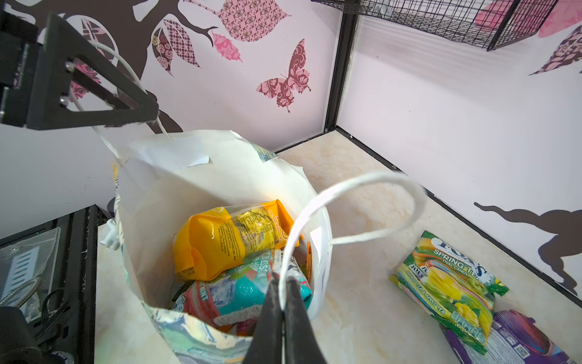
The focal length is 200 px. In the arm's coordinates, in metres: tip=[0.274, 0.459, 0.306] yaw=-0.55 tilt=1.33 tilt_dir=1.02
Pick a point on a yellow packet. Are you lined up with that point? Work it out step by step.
Yellow packet: at (227, 233)
Where the gripper would land if lowered straight down: below the picture
Error right in the picture ≈ -0.059 m
Error up in the picture ≈ 0.099 m
Picture right, in the arm's axes = (cos(yaw), sin(yaw)) = (cos(-0.55), sin(-0.55)) = (0.853, -0.523)
Picture up, in the arm's axes = (-sin(yaw), cos(yaw)) = (0.523, 0.853)
Move = error right · picture right + error up · picture up = -0.059 · (0.853, -0.523) + 0.099 · (0.523, 0.853) = (0.001, 0.115) m
New position = tip + move = (0.274, 0.459) + (0.001, 0.115) = (0.275, 0.574) m
Distance to move = √(0.001² + 0.115²) = 0.115 m
Lined up (within 0.02 m)? 0.115 ≥ 0.02, so no
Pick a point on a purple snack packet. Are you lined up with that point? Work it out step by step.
Purple snack packet: at (518, 343)
Where the gripper would land if lowered straight down: below the picture
Error right in the picture ≈ 0.336 m
Error up in the picture ≈ 0.031 m
Picture right, in the arm's axes = (cos(yaw), sin(yaw)) = (cos(-0.55), sin(-0.55)) = (0.853, -0.523)
Picture up, in the arm's axes = (-sin(yaw), cos(yaw)) = (0.523, 0.853)
Move = error right · picture right + error up · picture up = 0.336 · (0.853, -0.523) + 0.031 · (0.523, 0.853) = (0.303, -0.149) m
New position = tip + move = (0.274, 0.459) + (0.303, -0.149) = (0.577, 0.310) m
Distance to move = √(0.303² + (-0.149)²) = 0.338 m
Lined up (within 0.02 m)? 0.338 ≥ 0.02, so no
